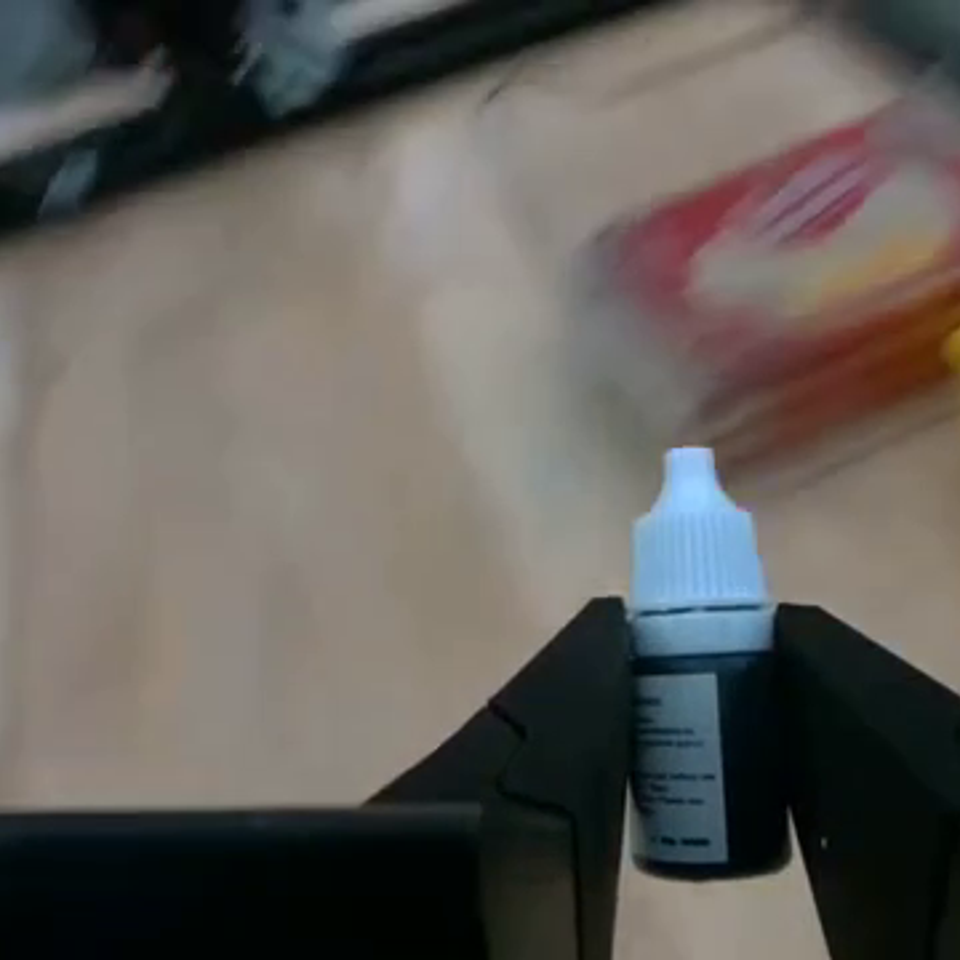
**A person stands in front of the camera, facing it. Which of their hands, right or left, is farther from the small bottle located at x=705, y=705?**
right

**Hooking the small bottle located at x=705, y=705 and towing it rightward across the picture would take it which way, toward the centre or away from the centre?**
away from the centre

